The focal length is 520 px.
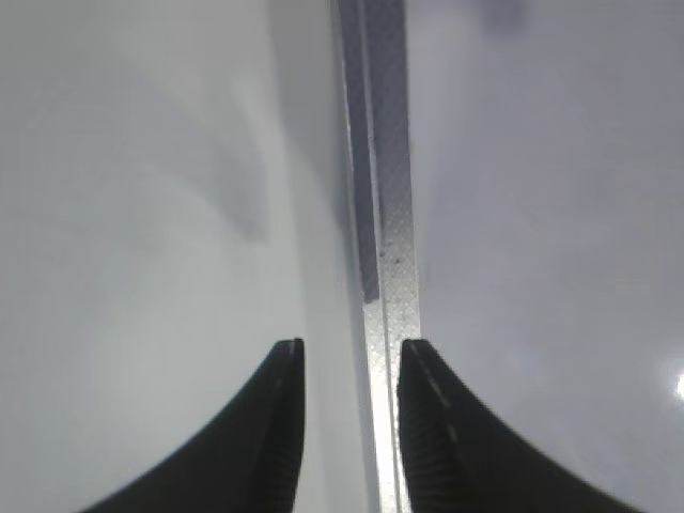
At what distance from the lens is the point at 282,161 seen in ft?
0.544

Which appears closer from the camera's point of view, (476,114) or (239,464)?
(239,464)

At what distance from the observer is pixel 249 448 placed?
0.246ft

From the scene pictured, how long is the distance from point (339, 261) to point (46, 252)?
9.4cm

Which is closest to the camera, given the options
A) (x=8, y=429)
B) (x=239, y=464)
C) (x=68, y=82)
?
(x=239, y=464)

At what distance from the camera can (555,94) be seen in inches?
6.55

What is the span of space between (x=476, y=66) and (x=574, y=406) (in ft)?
0.440

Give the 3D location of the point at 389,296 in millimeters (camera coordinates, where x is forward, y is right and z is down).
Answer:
(183, 17, 20)

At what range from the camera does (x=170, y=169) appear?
0.163m

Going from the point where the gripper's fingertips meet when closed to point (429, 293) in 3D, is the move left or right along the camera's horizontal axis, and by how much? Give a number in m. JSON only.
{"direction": "right", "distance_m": 0.028}

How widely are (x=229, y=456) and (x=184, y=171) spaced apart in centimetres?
10.9

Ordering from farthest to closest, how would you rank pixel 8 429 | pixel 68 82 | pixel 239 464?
pixel 8 429, pixel 68 82, pixel 239 464

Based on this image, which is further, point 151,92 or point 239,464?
point 151,92

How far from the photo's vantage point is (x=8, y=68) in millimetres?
152

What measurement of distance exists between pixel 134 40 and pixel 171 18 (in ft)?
0.041

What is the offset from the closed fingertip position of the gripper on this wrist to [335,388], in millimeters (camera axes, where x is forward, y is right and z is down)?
(73, -5, 20)

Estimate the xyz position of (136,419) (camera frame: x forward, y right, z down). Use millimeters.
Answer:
(190, -74, 65)

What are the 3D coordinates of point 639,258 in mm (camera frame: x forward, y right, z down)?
(187, 105, 7)

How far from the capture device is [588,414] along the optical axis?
0.206m

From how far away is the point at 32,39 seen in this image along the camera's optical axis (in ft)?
0.493

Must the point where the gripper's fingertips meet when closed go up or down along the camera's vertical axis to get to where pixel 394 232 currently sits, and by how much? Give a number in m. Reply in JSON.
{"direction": "up", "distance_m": 0.038}

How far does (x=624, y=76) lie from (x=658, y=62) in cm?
1.1

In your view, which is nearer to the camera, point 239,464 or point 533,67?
point 239,464

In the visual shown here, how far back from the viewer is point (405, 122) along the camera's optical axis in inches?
6.51

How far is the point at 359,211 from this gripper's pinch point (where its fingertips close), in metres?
0.069

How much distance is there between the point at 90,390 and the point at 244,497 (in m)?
0.146

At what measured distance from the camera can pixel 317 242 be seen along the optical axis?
175mm
